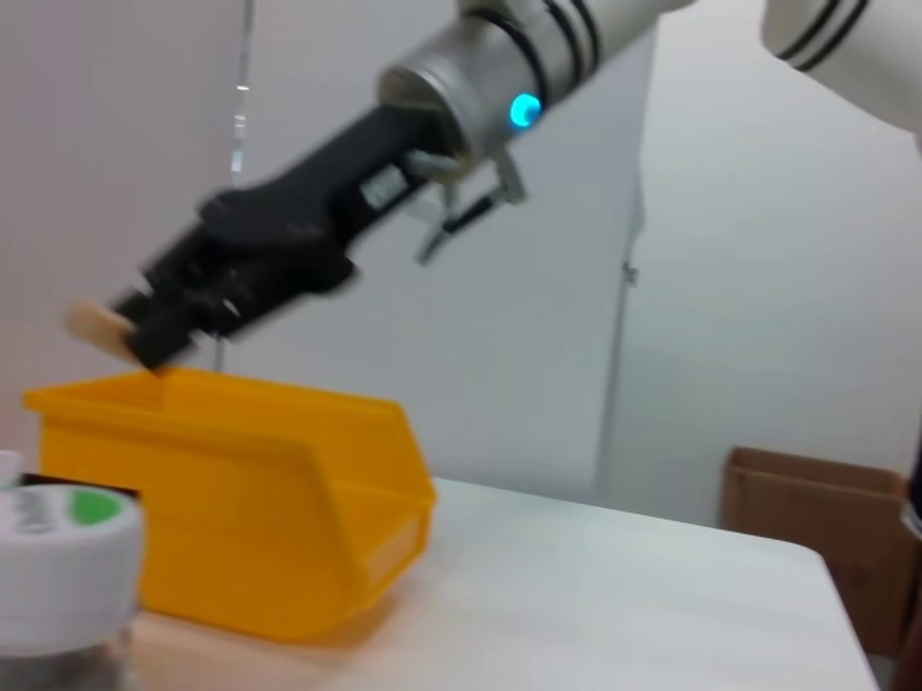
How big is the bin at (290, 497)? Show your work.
True size ≈ 22.8 cm
Edge pixels: (54, 476), (425, 536)
Size in the image = √((425 - 54)² + (536 - 476)²) = 376 px
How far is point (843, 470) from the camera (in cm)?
270.1
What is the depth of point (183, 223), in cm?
82.7
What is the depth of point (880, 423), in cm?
270.7
